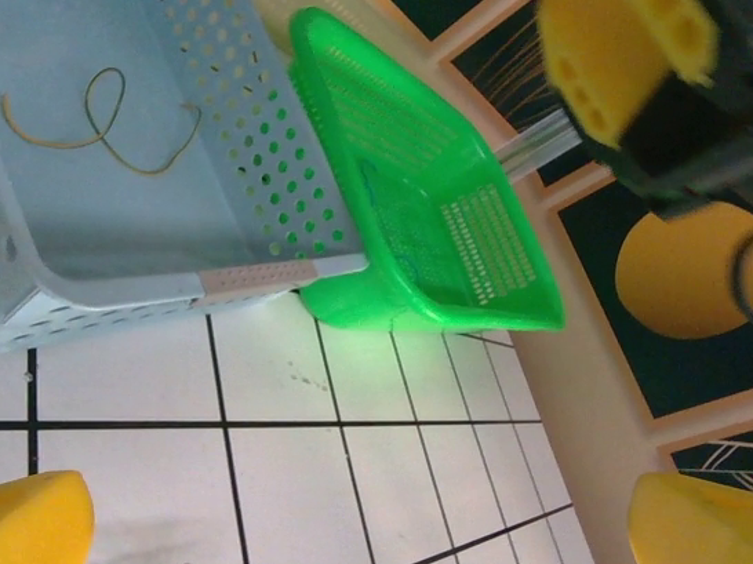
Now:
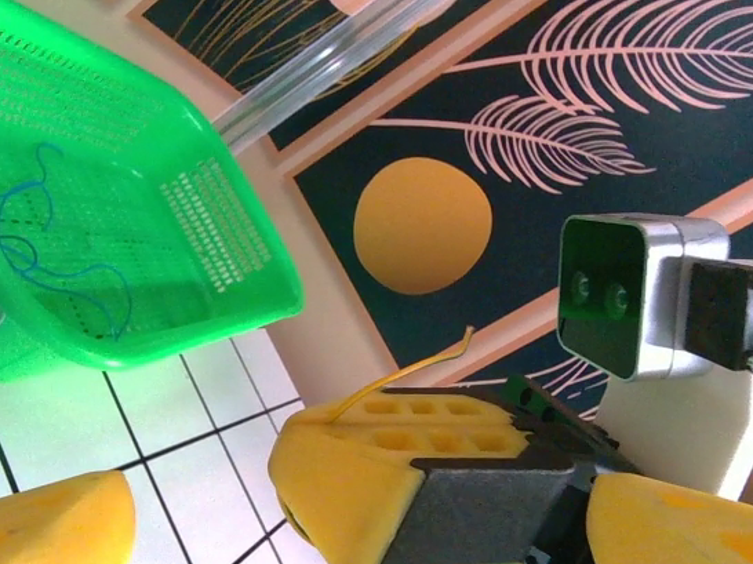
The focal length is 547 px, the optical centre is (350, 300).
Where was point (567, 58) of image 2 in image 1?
out of view
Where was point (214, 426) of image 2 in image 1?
[469, 418]
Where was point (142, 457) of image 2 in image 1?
[416, 420]
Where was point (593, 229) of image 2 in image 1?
moved
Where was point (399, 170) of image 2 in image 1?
hidden
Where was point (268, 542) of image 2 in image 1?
[507, 536]
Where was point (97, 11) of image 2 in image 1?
[417, 58]
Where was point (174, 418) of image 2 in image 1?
[440, 398]
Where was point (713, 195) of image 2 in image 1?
out of view
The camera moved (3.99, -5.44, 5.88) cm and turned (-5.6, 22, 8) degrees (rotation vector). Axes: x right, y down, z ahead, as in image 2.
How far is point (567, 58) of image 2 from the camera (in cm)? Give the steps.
In image 1: out of view, so can't triangulate
Depth ≈ 65.2 cm
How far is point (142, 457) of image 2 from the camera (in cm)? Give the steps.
In image 1: (416, 420)
Lens distortion: small
Without the rotation = (416, 420) rotated by (5.6, -22, -8) degrees = (216, 371)
Parallax in y = 371 - 457 = -86 px
Pixels from centre = 371 - 300 = 71 px
Depth = (focal length * move down - pixels from centre * move ahead) / parallax = (547 * (-5.44) - 71 * 5.88) / (-86) = (-2975.68 - 417.48) / (-86) = -3393.16 / (-86) = 39.5 cm
